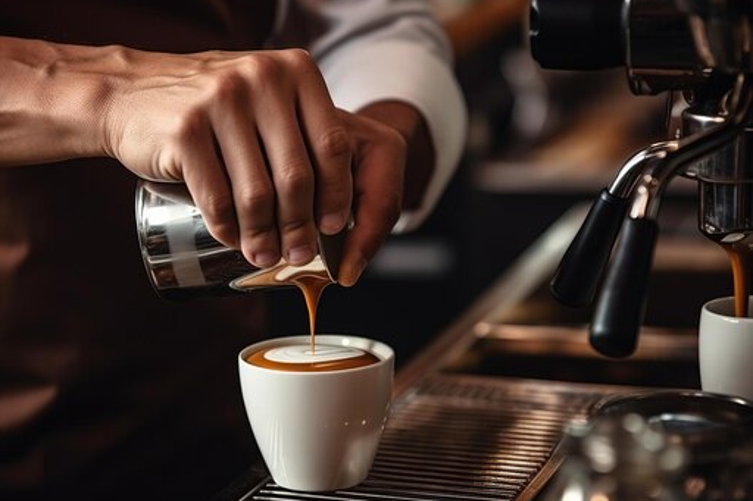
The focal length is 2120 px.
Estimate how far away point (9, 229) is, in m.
1.386
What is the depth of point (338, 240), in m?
1.183
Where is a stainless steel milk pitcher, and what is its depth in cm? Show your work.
Pixel: (205, 254)
Opposite edges: (137, 231), (334, 281)
Apparent size = √((334 - 137)² + (281 - 231)²) = 203 px
Actual size ≈ 11.6 cm
Distance = focal length × actual size / apparent size = 2120 × 11.6 / 203 = 121.1 cm
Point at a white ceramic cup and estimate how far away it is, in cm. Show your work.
Pixel: (318, 415)
Opposite edges: (261, 451), (393, 368)
Apparent size = √((393 - 261)² + (451 - 368)²) = 156 px
Actual size ≈ 8.9 cm
Distance = focal length × actual size / apparent size = 2120 × 8.9 / 156 = 120.9 cm
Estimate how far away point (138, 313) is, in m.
1.441
